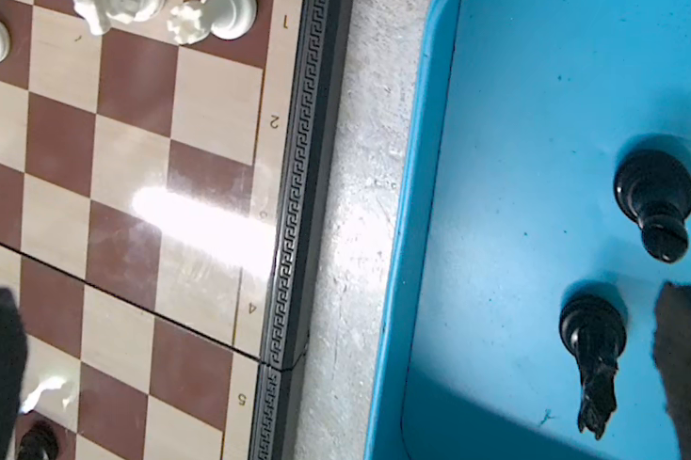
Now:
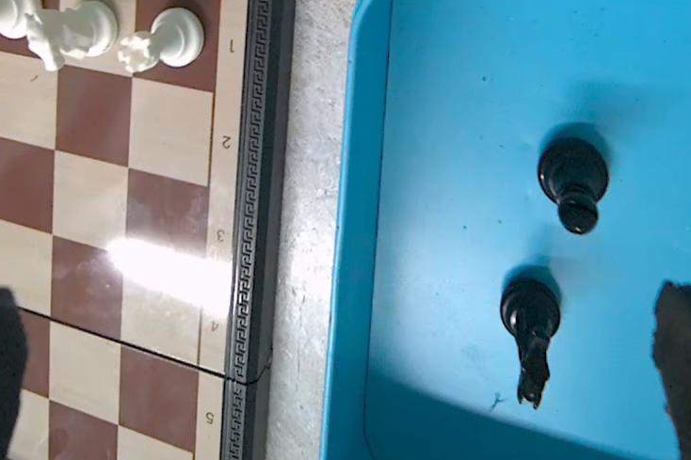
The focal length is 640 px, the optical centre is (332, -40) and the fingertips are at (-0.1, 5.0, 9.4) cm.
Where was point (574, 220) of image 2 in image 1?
[661, 247]
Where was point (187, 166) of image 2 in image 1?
[232, 143]
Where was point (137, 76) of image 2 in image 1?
[186, 46]
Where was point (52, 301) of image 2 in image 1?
[87, 265]
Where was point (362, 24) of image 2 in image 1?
[433, 15]
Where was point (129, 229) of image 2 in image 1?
[168, 200]
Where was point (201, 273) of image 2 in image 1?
[241, 253]
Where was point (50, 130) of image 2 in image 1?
[92, 93]
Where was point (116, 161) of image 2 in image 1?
[158, 131]
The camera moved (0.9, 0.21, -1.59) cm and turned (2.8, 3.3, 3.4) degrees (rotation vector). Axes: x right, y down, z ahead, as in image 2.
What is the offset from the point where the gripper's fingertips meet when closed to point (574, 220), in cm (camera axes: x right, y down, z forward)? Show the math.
In image 1: (661, 247)
Lens distortion: small
Without the rotation = (661, 247) rotated by (-2.8, -3.3, -3.4) degrees = (639, 258)
Shift in x = 639 - 574 = 65 px
Pixels from centre = 639 - 332 = 307 px
Depth = (focal length · move right - pixels from centre · move ahead) / shift = (640 · 0.9 - 307 · (-1.59)) / 65 = (576 - (-488.13)) / 65 = 1064.13 / 65 = 16.4 cm
Right of the camera ≈ 6.1 cm
Down from the camera ≈ 6.2 cm
From the fingertips = (right, down, depth) - fingertips = (6.1, 6.2, 16.4) - (-0.1, 5.0, 9.4) = (6.2, 1.2, 7.0) cm
Between the fingers? no
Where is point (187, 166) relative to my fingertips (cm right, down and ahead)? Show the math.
In image 1: (232, 143)
Lens distortion: small, but non-square pixels can throw off triangulation
Depth ≈ 21.8 cm
Right of the camera ≈ -5.0 cm
Down from the camera ≈ 6.6 cm
From the fingertips = (right, down, depth) - fingertips = (-5.0, 6.6, 21.8) - (-0.1, 5.0, 9.4) = (-4.9, 1.6, 12.4) cm
Between the fingers? no
